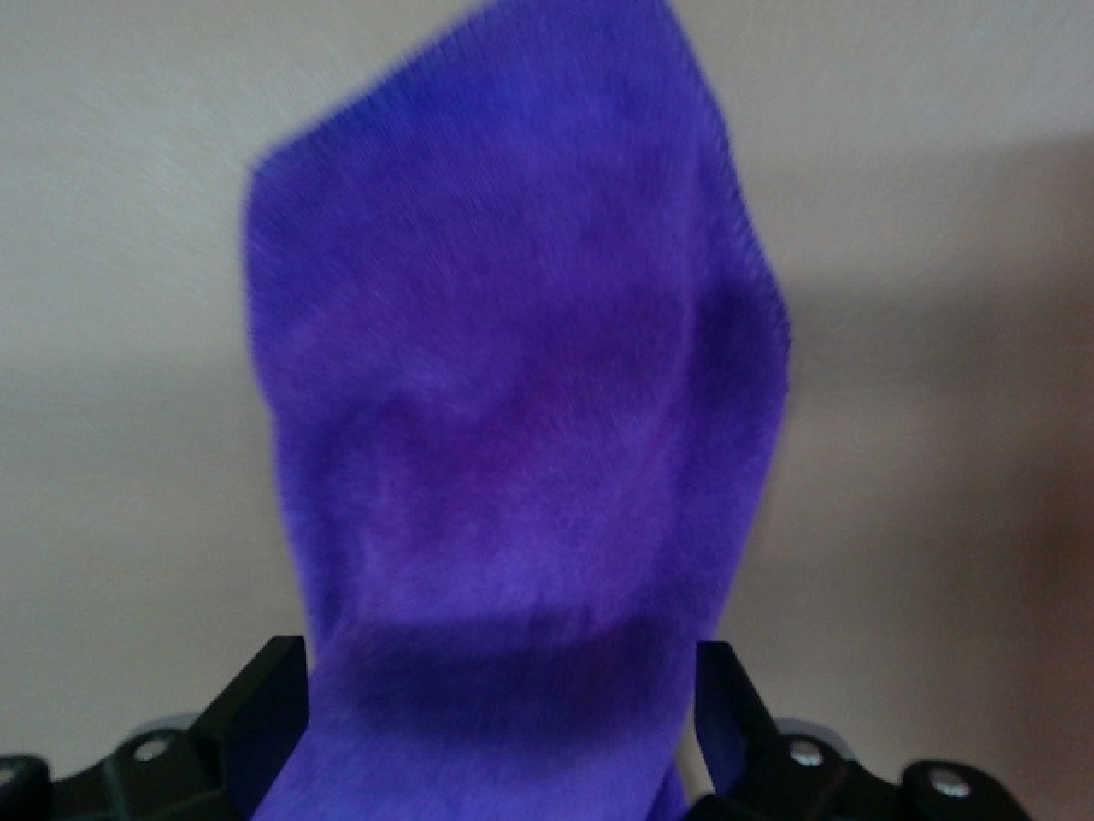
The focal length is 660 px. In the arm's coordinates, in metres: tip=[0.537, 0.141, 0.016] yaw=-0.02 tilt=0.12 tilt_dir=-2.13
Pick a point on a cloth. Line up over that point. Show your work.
Cloth: pixel (518, 320)
Going straight down, the gripper lands at: (507, 654)
Offset right in the picture ≈ 0.003 m
Offset up in the picture ≈ 0.081 m
Picture right, in the arm's axes = (cos(yaw), sin(yaw)) = (cos(-0.02), sin(-0.02)) = (1.000, -0.020)
Picture up, in the arm's axes = (-sin(yaw), cos(yaw)) = (0.020, 1.000)
Move = offset right × picture right + offset up × picture up = 0.003 × (1.000, -0.020) + 0.081 × (0.020, 1.000) = (0.005, 0.081) m
Goal = tip + move = (0.537, 0.141) + (0.005, 0.081) = (0.542, 0.222) m
Length of the move = √(0.005² + 0.081²) = 0.081 m
Lined up before the move (within 0.02 m)? 0.081 ≥ 0.02, so no
